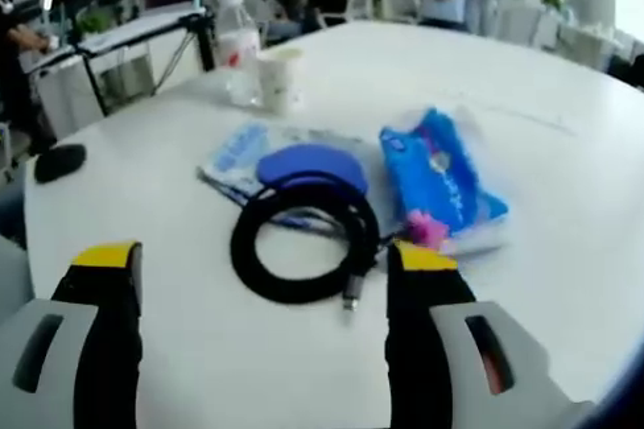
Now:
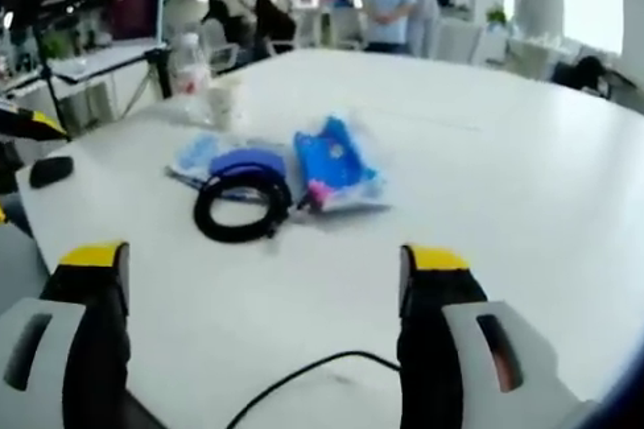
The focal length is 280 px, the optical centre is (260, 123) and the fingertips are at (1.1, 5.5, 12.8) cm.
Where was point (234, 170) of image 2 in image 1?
[294, 182]
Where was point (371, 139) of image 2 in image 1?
[483, 144]
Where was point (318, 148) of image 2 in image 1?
[413, 154]
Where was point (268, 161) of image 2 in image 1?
[341, 169]
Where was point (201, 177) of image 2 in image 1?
[243, 186]
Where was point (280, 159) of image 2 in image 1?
[357, 163]
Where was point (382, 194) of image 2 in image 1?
[504, 228]
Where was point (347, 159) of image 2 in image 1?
[456, 173]
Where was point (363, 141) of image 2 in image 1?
[476, 149]
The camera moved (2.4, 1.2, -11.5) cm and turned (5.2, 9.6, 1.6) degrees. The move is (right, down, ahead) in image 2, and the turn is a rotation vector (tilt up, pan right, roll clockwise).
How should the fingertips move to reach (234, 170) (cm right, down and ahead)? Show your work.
Same point in image 1: (294, 182)
Lens distortion: small
With the camera's turn undone = (294, 182) rotated by (-5.2, -9.6, -1.6) degrees = (249, 208)
Shift in y = 208 - 170 = 38 px
Pixels from centre = 208 - 123 = 85 px
Depth = (focal length * move down - pixels from centre * move ahead) / shift = (280 * 1.2 - 85 * (-11.5)) / 38 = (336 - (-977.5)) / 38 = 1313.5 / 38 = 34.6 cm
Right of the camera = (x - centre x) * depth / focal length = (234 - 260) * 34.6 / 280 = -3.2 cm
Down from the camera = (y - centre y) * depth / focal length = (170 - 123) * 34.6 / 280 = 5.8 cm
Offset = (right, down, depth) - fingertips = (-3.2, 5.8, 34.6) - (1.1, 5.5, 12.8) = (-4.3, 0.3, 21.8) cm
Would the fingertips close on that exact spot? no
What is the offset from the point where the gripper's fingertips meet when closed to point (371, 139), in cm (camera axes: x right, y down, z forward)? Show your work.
Same point in image 1: (483, 144)
Lens distortion: too large to triangulate
Depth ≈ 32.6 cm
Right of the camera ≈ 13.8 cm
Down from the camera ≈ 1.9 cm
Offset = (right, down, depth) - fingertips = (13.8, 1.9, 32.6) - (1.1, 5.5, 12.8) = (12.7, -3.6, 19.8) cm
Would the fingertips close on that exact spot? no
